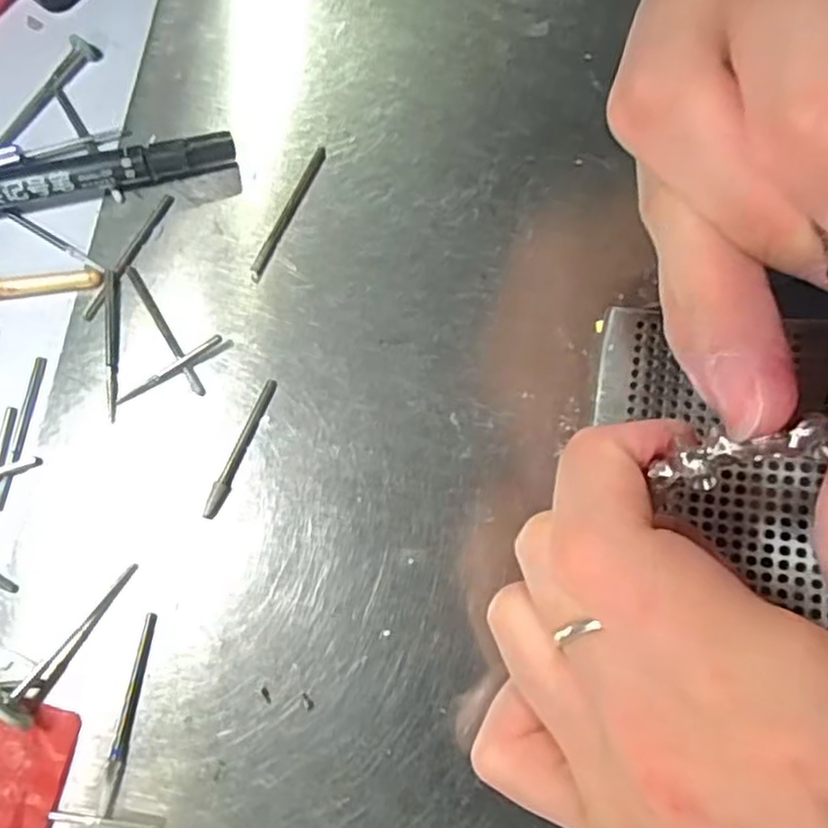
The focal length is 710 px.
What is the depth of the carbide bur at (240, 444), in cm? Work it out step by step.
Edges: (275, 380), (206, 519)
Real size ≈ 4.2 cm
Size in the image = √((275 - 206)² + (519 - 380)²) = 155 px
Distance from the camera = focal length × real size / size in the image = 710 × 4.2 / 155 = 19.2 cm
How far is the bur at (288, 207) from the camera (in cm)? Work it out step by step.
Edges: (324, 147), (251, 280)
Real size ≈ 4.4 cm
Size in the image = √((324 - 251)² + (280 - 147)²) = 152 px
Distance from the camera = focal length × real size / size in the image = 710 × 4.4 / 152 = 20.6 cm
